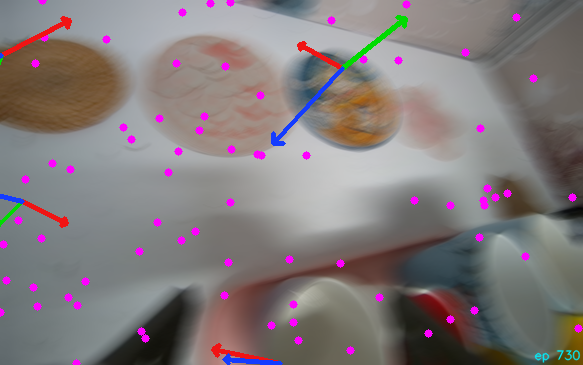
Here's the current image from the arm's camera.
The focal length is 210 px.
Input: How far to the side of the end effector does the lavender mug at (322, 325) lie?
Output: right: 3.0 centimetres
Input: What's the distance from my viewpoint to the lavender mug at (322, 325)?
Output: 19.4 centimetres
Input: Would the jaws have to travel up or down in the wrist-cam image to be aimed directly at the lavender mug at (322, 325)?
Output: down
